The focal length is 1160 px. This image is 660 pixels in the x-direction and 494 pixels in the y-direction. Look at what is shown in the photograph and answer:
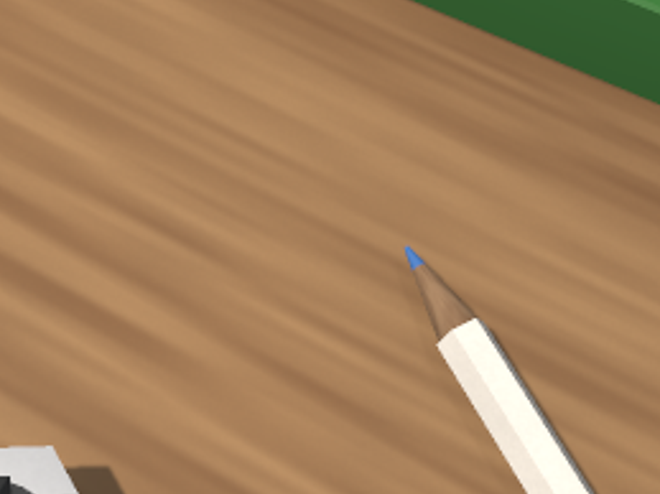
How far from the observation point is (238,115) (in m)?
0.20

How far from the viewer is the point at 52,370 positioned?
0.18 m

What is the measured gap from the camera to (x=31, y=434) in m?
0.17

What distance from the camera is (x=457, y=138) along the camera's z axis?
20.4 centimetres

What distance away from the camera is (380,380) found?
0.597ft
